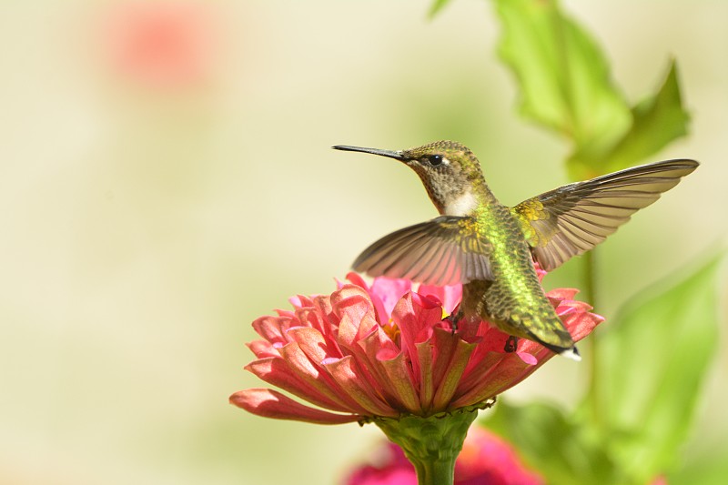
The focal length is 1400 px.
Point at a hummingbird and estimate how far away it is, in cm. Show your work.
Position in the image: (508, 236)
Edge pixels: (358, 257), (696, 165)
Apparent size = sqrt((696 - 358)^2 + (257 - 165)^2) = 350 px
Actual size: about 7.4 cm
Distance from the camera = focal length * actual size / apparent size = 1400 * 7.4 / 350 = 29.6 cm
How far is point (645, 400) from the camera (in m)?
0.381
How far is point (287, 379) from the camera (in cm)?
27.3
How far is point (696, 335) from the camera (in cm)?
38.2
